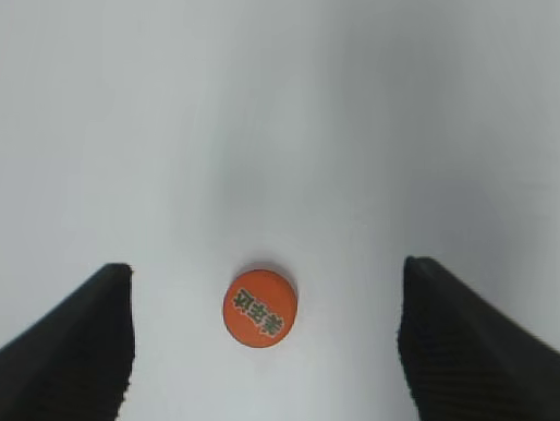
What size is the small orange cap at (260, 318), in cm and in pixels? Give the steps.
Actual size ≈ 2.8 cm
Opposite edges: (260, 269), (260, 347)
Size in the image = 347 - 269 = 78 px
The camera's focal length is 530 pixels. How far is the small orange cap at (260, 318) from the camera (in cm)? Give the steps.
Depth = focal length · actual size / size in the image = 530 · 2.8 / 78 = 19.0 cm
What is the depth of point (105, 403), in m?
0.102
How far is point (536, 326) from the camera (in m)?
0.202
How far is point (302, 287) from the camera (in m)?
0.211
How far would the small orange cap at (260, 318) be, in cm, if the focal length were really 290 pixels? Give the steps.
Depth = focal length · actual size / size in the image = 290 · 2.8 / 78 = 10.4 cm
